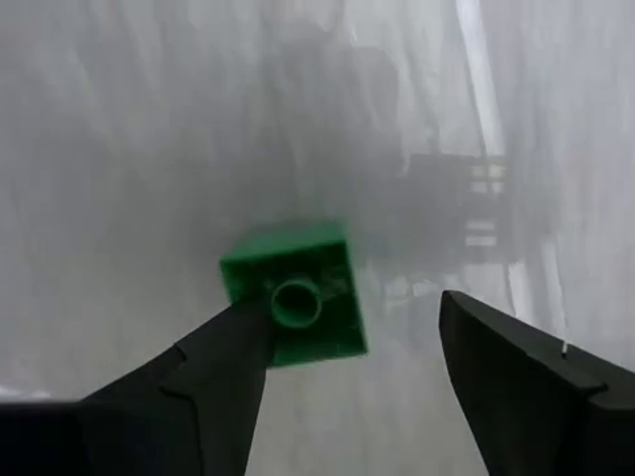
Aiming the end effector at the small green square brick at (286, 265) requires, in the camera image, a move up.
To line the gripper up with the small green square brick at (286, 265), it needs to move 18 millimetres left.
